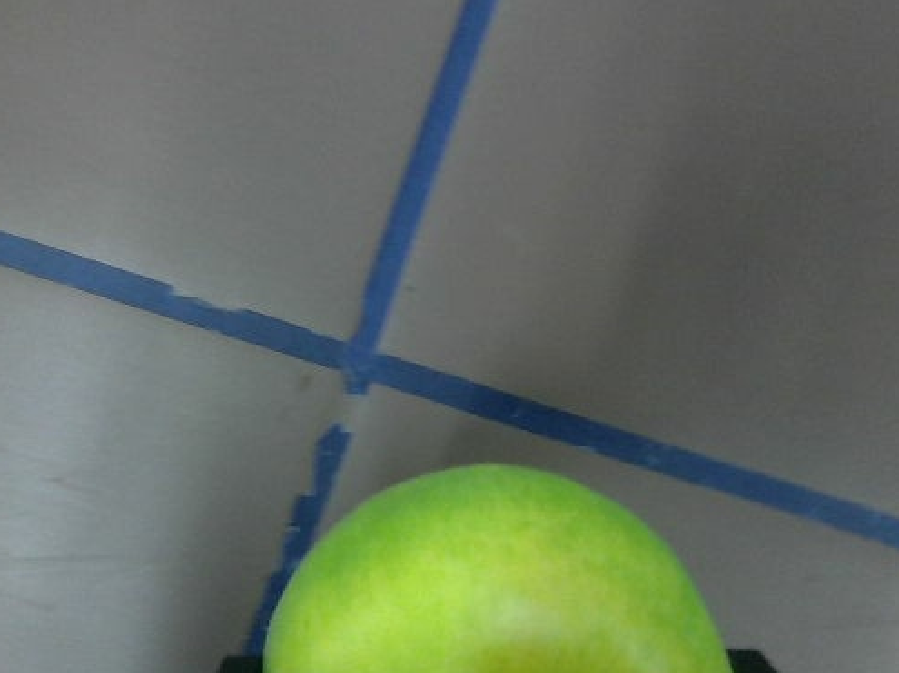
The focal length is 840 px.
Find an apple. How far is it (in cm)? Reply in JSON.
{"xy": [491, 641], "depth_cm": 11.4}
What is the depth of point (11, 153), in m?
0.259
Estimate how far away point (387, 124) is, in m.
0.267
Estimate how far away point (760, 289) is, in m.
0.280
